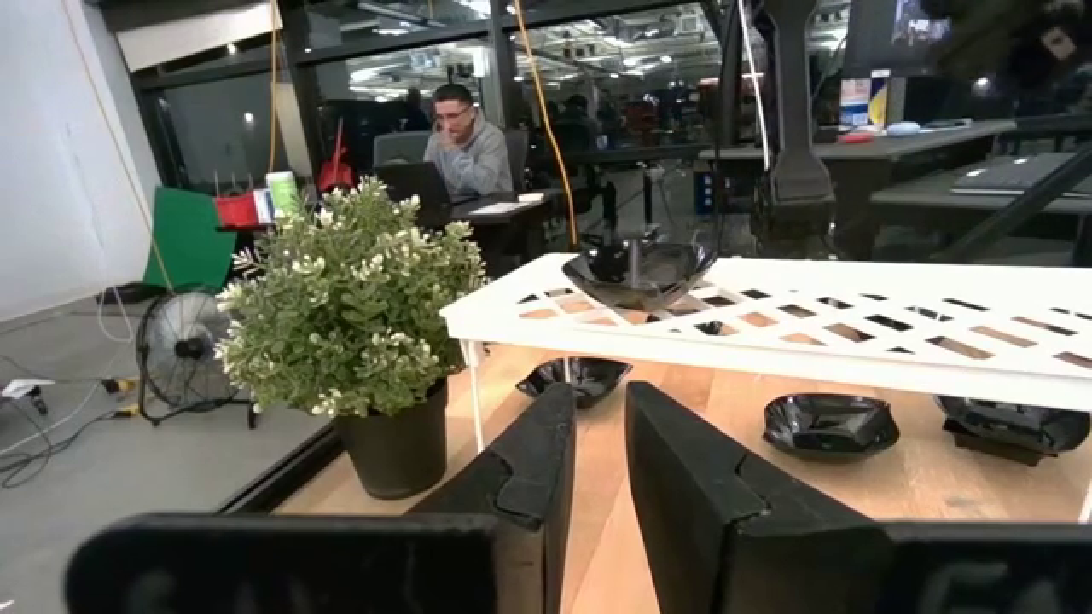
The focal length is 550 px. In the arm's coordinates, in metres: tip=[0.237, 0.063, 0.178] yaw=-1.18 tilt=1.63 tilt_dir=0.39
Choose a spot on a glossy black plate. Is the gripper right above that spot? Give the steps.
Glossy black plate: at (824, 427)
Where the gripper would land: (611, 612)
Gap right in the picture ≈ 0.173 m
Gap up in the picture ≈ 0.251 m
Picture right, in the arm's axes = (cos(yaw), sin(yaw)) = (cos(-1.18), sin(-1.18)) = (0.381, -0.925)
Picture up, in the arm's axes = (-sin(yaw), cos(yaw)) = (0.925, 0.381)
Move = gap right × picture right + gap up × picture up = 0.173 × (0.381, -0.925) + 0.251 × (0.925, 0.381) = (0.298, -0.064) m
New position = tip + move = (0.237, 0.063) + (0.298, -0.064) = (0.535, -0.001) m
Distance to move = √(0.298² + (-0.064)²) = 0.305 m
Lined up (within 0.02 m)? 0.305 ≥ 0.02, so no
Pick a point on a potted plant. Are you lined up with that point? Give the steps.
Potted plant: at (335, 347)
Where the gripper would land: (611, 612)
Gap right in the picture ≈ -0.136 m
Gap up in the picture ≈ 0.192 m
Picture right, in the arm's axes = (cos(yaw), sin(yaw)) = (cos(-1.18), sin(-1.18)) = (0.381, -0.925)
Picture up, in the arm's axes = (-sin(yaw), cos(yaw)) = (0.925, 0.381)
Move = gap right × picture right + gap up × picture up = -0.136 × (0.381, -0.925) + 0.192 × (0.925, 0.381) = (0.126, 0.199) m
New position = tip + move = (0.237, 0.063) + (0.126, 0.199) = (0.363, 0.262) m
Distance to move = √(0.126² + 0.199²) = 0.236 m
Lined up (within 0.02 m)? 0.236 ≥ 0.02, so no
